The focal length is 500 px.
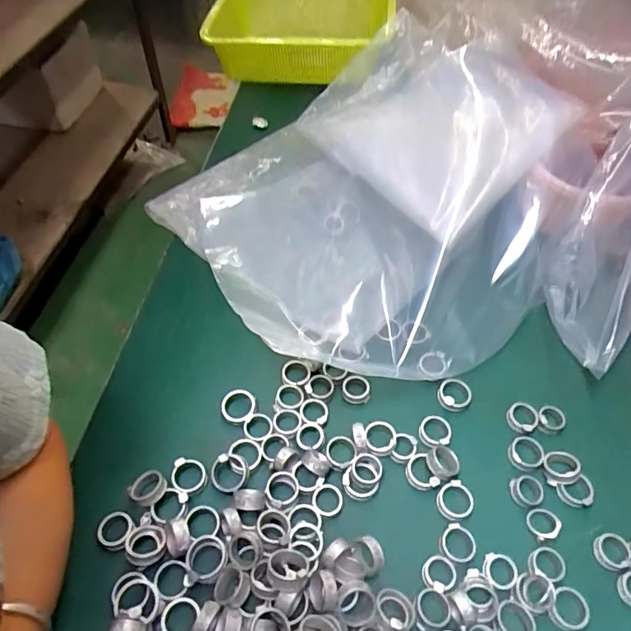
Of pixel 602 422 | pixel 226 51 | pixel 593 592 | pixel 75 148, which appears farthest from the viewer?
pixel 75 148

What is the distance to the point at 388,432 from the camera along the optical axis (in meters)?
0.417

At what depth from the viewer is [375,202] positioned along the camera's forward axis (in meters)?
0.558

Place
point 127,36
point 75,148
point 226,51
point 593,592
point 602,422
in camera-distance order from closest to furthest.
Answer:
point 593,592, point 602,422, point 226,51, point 75,148, point 127,36

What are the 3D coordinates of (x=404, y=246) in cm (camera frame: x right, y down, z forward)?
(9.2, -7.2, 51.6)

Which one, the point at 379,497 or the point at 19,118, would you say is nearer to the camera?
the point at 379,497

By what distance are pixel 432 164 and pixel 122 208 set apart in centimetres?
141.2

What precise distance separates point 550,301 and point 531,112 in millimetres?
188

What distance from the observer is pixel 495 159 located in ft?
1.574

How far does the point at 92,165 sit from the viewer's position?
56.86 inches

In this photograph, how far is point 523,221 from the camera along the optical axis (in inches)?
18.67

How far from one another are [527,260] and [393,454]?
22.9cm

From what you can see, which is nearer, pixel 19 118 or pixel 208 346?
pixel 208 346

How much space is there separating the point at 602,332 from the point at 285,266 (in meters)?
0.308

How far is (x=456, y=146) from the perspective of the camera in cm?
51.1

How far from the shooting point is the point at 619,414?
1.447 ft

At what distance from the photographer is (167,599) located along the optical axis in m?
0.331

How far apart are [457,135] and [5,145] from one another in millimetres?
1634

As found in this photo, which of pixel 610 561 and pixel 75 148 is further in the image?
pixel 75 148

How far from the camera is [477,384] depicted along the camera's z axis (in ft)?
1.452

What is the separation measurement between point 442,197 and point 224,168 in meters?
0.273

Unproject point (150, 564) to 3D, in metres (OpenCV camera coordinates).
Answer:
(-0.113, 0.171, 0.345)

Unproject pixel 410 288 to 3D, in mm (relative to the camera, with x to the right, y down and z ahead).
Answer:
(91, -26, 482)
